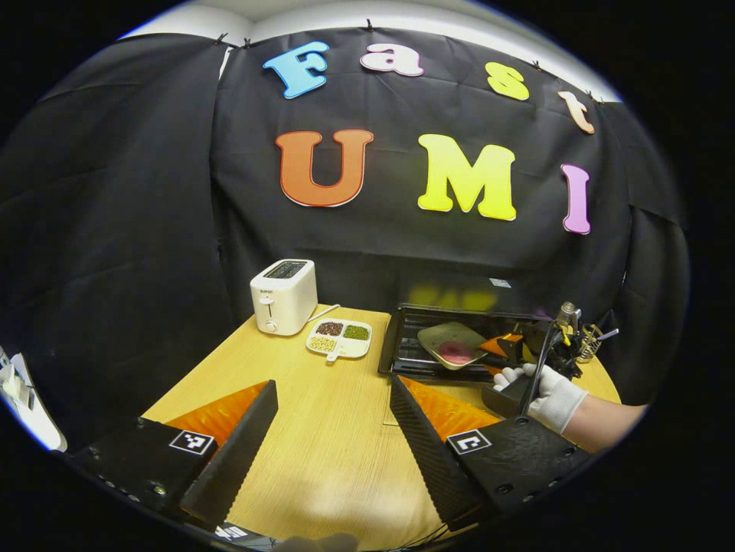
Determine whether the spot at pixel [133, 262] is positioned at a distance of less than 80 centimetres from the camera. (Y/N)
Y.
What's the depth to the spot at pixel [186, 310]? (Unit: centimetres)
Along the camera's viewing axis, the spot at pixel [186, 310] is 62.6 centimetres out.
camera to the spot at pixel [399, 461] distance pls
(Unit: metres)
Looking through the camera, the spot at pixel [399, 461] is about 0.268 metres away.
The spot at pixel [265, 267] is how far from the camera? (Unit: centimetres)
Measured from the camera, the spot at pixel [265, 267] is 77.8 centimetres away.
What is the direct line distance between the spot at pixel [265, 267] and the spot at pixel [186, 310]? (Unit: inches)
The spot at pixel [265, 267] and the spot at pixel [186, 310] are 12.7 inches apart.
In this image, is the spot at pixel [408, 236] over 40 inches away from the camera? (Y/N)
N.
